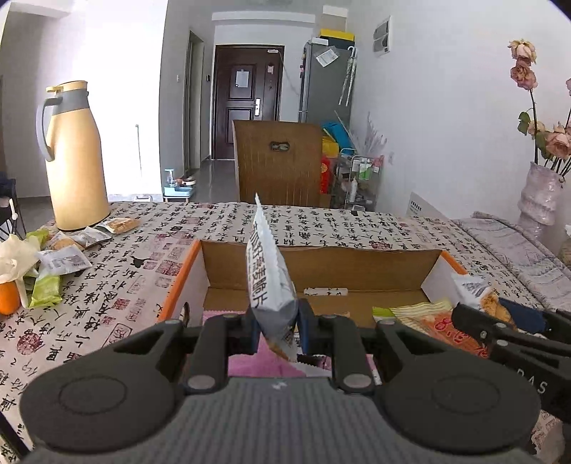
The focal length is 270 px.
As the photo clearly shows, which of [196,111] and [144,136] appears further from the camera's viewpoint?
[196,111]

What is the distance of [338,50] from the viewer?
7.689ft

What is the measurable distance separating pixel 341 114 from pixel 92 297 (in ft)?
9.80

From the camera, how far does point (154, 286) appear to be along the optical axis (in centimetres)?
32.6

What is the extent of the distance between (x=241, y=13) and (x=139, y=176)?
10.344 ft

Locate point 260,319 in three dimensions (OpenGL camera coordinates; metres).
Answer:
(-0.009, -0.034, -0.110)

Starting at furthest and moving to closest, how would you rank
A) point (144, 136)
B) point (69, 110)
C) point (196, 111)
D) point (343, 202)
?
1. point (196, 111)
2. point (144, 136)
3. point (343, 202)
4. point (69, 110)

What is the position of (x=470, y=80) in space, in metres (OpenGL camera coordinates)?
(0.858, 0.718, -0.817)

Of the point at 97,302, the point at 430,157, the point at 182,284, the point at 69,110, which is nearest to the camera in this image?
the point at 182,284

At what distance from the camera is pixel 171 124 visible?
2.62m

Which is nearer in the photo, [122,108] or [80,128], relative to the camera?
[80,128]

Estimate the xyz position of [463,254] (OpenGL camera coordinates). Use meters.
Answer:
(0.382, -0.032, -0.465)

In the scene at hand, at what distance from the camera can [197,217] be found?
1.740 feet

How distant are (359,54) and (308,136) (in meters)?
2.01

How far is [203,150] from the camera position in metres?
3.96

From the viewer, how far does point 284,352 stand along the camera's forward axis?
12.6 cm

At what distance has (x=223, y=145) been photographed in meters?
4.38

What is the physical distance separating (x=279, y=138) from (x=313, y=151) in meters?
0.16

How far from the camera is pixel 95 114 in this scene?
2088 millimetres

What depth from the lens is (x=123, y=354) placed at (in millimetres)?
64

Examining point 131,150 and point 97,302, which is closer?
point 97,302

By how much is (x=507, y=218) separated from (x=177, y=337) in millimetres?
1077

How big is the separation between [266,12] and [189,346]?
4751 millimetres
